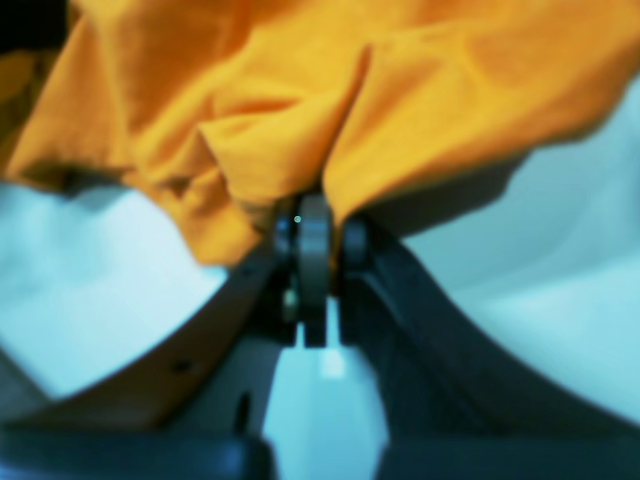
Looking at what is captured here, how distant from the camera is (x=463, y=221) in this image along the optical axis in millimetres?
116

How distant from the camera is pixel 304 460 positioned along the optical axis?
144 mm

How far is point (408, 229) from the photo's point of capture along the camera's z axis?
12.1cm

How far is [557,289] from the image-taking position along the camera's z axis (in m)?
0.106

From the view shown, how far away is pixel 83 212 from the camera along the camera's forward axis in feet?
0.621

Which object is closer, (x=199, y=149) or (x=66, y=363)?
(x=199, y=149)

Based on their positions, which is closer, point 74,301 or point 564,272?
point 564,272

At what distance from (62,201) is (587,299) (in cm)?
23.6

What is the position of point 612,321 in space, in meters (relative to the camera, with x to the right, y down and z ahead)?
(0.083, 0.023, 0.102)

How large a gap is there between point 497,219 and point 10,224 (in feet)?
0.851

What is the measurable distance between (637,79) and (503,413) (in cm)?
9.9

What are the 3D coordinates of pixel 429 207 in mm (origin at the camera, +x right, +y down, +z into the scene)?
(36, -11, 120)

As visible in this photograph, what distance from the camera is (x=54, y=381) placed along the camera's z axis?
207mm

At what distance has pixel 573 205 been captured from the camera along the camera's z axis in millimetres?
104

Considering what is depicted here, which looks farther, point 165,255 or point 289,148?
point 165,255

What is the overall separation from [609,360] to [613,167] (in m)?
0.055

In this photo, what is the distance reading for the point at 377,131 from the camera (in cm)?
10.3

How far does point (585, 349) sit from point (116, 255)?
19.5cm

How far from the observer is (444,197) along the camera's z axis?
0.387ft

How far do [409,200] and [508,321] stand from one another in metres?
0.049

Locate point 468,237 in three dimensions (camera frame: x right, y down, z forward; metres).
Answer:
(0.047, -0.001, 0.116)
